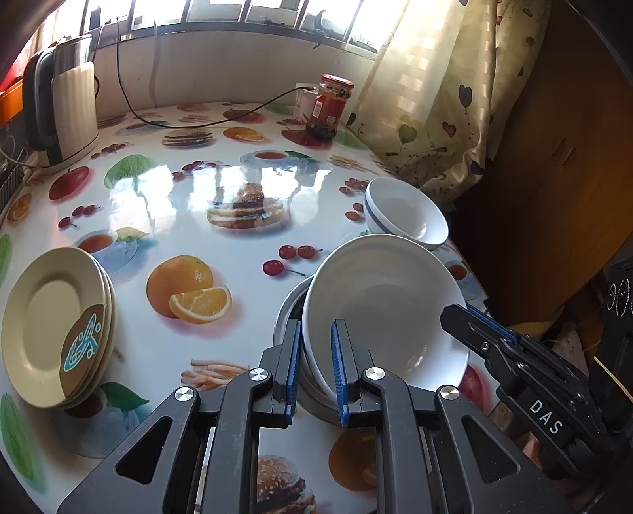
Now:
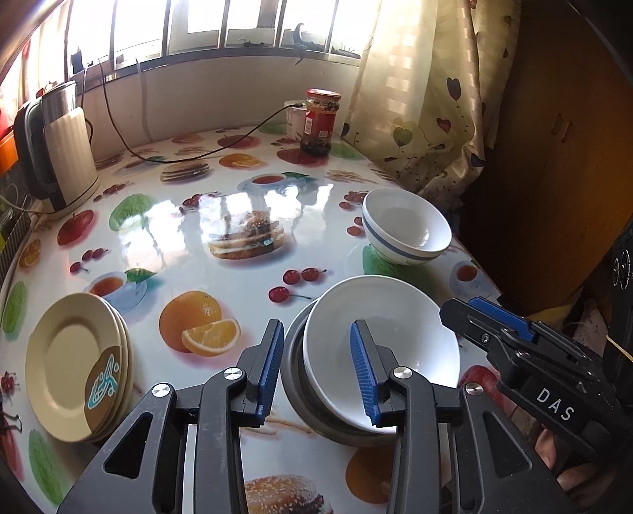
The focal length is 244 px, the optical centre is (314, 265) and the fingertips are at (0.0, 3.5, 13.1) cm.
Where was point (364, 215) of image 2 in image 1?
[366, 200]
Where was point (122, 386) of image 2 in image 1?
[102, 348]
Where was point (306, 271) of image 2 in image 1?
[303, 248]
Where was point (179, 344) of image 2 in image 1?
[166, 308]
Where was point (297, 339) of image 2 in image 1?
[291, 313]
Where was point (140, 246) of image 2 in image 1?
[133, 206]
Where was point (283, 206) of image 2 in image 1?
[278, 184]
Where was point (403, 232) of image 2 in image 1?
[402, 222]
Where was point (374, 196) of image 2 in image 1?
[376, 184]
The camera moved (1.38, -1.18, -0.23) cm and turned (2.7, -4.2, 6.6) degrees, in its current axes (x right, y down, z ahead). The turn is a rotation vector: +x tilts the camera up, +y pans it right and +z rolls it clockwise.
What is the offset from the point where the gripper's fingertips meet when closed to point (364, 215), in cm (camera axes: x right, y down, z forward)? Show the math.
Same point in image 1: (366, 200)
Lens distortion: too large to triangulate
Estimated depth ~ 24.9 cm
Right of the camera = (x - centre x) * depth / focal length = (364 - 314) * 24.9 / 244 = 5.1 cm
Down from the camera = (y - centre y) * depth / focal length = (215 - 265) * 24.9 / 244 = -5.1 cm
Offset = (right, down, depth) - fingertips = (5.1, -5.1, 24.9) - (0.0, 3.5, 13.1) = (5.1, -8.6, 11.8) cm
Between the fingers? no
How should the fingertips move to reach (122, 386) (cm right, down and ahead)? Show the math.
Same point in image 1: (102, 348)
Lens distortion: too large to triangulate
Estimated depth ~ 12.3 cm
Right of the camera ~ -14.6 cm
Down from the camera ~ 9.2 cm
Offset = (right, down, depth) - fingertips = (-14.6, 9.2, 12.3) - (0.0, 3.5, 13.1) = (-14.6, 5.7, -0.8) cm
Between the fingers? no
